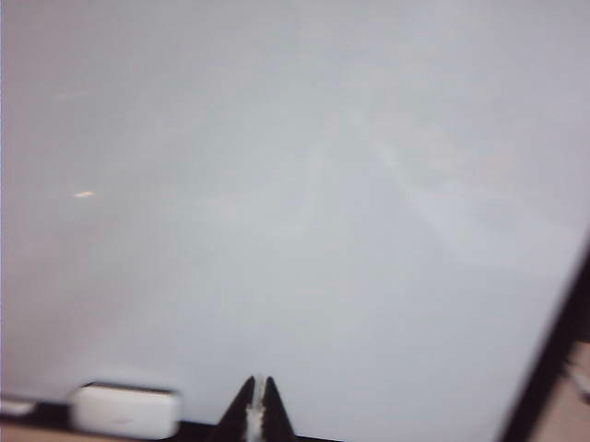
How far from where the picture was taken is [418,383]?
0.55 metres

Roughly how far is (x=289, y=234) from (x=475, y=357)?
28.8 cm

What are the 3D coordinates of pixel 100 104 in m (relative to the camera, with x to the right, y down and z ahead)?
(-0.214, -0.123, 0.450)

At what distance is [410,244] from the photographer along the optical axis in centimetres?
48.9

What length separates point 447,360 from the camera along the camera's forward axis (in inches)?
21.20

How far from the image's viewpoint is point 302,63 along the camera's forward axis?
0.43 metres

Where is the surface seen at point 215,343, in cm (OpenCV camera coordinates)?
(-10.9, 15.9, 53.8)

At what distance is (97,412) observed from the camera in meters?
0.54

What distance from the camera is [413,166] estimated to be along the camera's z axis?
45.9cm

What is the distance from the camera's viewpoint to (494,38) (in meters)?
0.41

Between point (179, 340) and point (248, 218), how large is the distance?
0.621 feet

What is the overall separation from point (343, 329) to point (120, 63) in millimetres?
395

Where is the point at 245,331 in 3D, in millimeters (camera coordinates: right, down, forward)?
(-69, 141, 532)

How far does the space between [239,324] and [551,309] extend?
1.259 ft

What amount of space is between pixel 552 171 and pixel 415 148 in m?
0.15

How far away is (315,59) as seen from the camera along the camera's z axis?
42.6 centimetres

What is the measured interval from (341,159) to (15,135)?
14.21 inches

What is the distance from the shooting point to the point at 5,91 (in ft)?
1.48
